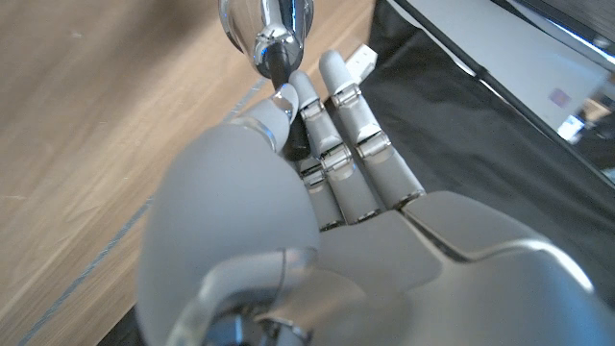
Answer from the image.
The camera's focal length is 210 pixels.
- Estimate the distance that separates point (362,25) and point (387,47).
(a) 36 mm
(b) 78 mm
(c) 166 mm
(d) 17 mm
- c
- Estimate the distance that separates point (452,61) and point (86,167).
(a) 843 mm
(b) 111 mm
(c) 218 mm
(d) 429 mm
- a
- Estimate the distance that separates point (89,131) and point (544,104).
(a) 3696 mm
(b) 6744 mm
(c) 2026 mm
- c
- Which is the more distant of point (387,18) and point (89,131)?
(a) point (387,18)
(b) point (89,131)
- a
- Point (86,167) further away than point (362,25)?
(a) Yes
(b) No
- b
